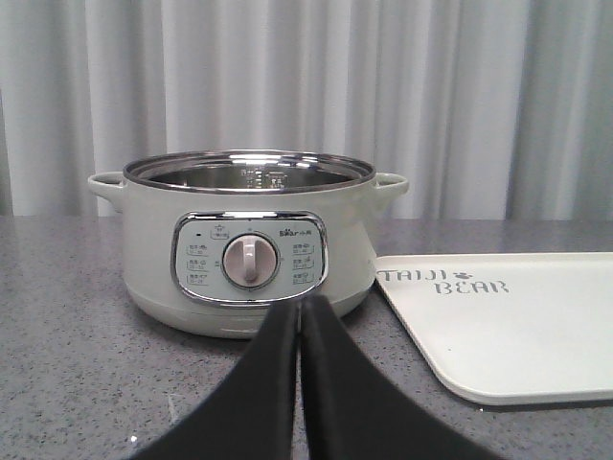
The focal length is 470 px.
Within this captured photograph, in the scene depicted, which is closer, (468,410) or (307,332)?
(307,332)

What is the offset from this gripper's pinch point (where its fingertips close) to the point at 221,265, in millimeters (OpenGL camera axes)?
(-54, -10, -228)

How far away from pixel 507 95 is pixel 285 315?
766mm

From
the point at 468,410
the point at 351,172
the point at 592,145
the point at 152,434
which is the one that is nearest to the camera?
the point at 152,434

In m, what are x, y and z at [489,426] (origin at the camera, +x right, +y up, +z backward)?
(0.124, -0.137, -0.304)

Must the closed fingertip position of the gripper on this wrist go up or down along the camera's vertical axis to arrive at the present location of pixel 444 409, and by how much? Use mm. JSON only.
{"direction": "down", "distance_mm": 103}

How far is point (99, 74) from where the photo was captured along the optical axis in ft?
2.424

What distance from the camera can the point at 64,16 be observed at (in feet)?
2.498

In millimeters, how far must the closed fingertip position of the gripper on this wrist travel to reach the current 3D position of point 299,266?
238

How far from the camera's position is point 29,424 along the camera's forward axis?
11.87 inches

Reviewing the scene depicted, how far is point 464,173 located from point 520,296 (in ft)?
1.198

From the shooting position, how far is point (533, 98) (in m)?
0.785

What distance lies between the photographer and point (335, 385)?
0.255 ft

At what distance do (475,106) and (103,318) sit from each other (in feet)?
2.112

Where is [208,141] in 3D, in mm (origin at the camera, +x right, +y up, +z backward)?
(-146, 117, -798)

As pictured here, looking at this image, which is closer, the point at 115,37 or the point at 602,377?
the point at 602,377

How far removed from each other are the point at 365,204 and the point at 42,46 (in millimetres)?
632

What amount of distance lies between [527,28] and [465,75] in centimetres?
10.8

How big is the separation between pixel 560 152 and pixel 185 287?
0.700 meters

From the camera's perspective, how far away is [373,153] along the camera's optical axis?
2.657ft

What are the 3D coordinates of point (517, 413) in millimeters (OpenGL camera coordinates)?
(147, -134, -316)

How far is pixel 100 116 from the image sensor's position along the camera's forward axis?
754mm

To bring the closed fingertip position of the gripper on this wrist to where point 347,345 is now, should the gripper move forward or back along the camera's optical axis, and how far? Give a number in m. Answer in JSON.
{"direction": "back", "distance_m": 0.029}

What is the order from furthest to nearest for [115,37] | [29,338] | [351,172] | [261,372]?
[115,37]
[351,172]
[29,338]
[261,372]

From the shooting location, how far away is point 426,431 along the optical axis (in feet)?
0.209

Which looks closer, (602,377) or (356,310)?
(602,377)

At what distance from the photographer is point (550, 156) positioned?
802 mm
